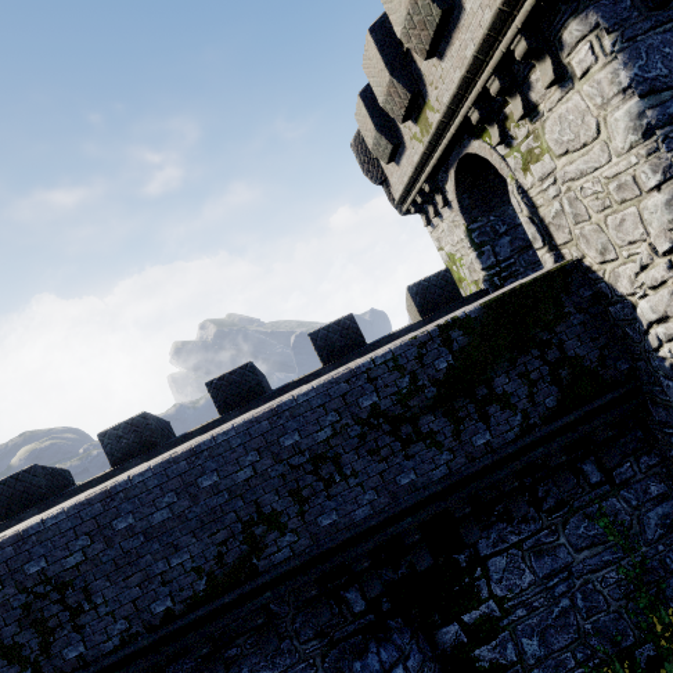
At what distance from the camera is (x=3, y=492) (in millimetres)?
11712

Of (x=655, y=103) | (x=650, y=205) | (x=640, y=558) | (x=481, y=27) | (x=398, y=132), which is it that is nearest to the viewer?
(x=655, y=103)

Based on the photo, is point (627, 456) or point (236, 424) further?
point (627, 456)

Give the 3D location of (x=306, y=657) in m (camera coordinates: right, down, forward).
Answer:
(-0.51, 5.66, 8.16)

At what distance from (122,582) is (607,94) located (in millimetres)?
10407

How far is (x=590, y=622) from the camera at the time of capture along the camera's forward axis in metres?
8.33

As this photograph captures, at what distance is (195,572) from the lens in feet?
25.0

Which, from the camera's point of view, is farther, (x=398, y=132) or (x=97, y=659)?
(x=398, y=132)

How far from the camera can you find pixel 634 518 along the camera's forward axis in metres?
8.40

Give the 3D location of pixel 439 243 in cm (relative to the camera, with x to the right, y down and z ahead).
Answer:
(344, -311, 1441)

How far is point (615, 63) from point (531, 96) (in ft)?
5.71

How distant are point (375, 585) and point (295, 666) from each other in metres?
2.01

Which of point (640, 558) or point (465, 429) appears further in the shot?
point (640, 558)

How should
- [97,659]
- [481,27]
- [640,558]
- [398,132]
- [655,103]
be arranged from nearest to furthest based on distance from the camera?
[655,103] → [481,27] → [97,659] → [640,558] → [398,132]

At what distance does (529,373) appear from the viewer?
310 inches

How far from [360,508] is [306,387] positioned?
227 centimetres

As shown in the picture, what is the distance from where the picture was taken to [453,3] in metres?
7.15

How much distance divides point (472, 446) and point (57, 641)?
7.49 m

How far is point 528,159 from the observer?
8010 mm

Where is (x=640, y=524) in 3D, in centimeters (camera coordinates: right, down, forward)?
(580, 356, 840)

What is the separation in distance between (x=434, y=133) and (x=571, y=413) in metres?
6.74

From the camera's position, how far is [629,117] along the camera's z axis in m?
5.65

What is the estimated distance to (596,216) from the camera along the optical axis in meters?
7.04
